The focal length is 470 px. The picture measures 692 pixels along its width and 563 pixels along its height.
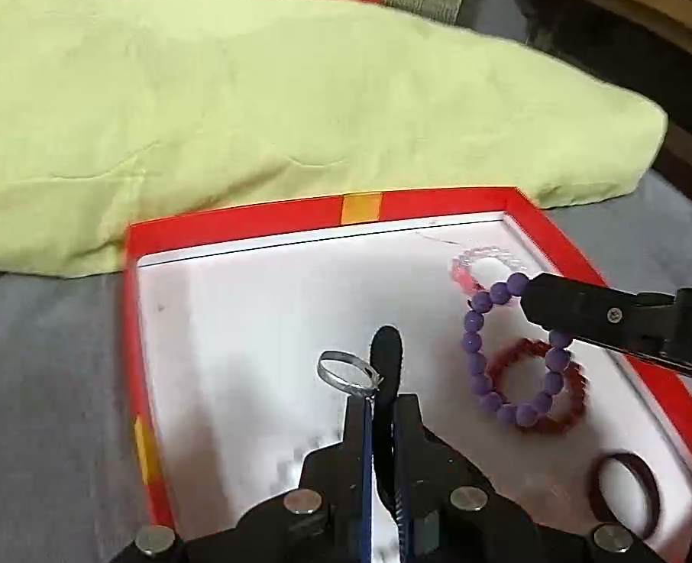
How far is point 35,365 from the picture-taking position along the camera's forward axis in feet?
0.653

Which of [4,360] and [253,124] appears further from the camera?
[253,124]

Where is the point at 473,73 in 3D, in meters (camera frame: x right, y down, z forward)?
(0.104, -0.173, 0.351)

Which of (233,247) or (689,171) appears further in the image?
(689,171)

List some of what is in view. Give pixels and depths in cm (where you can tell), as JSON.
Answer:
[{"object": "red tray", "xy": [133, 299], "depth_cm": 20.5}, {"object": "dark band", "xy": [627, 486]}, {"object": "small silver ring", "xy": [344, 372]}]

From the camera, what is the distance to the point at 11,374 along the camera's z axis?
19.1cm

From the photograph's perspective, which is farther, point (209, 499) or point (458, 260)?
point (458, 260)

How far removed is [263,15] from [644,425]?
1.335ft

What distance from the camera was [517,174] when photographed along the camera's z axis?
1.086 ft

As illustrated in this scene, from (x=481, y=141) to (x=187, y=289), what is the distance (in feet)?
0.761

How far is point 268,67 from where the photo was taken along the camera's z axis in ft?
0.897

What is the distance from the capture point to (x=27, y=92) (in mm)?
202

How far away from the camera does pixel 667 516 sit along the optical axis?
18.0 cm

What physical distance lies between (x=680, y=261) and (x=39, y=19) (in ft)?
2.051

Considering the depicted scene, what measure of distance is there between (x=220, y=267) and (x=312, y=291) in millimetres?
53

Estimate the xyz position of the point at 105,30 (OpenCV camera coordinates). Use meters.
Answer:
(-0.180, -0.184, 0.277)

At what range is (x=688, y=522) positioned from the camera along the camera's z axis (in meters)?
0.177

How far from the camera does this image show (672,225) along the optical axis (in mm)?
415
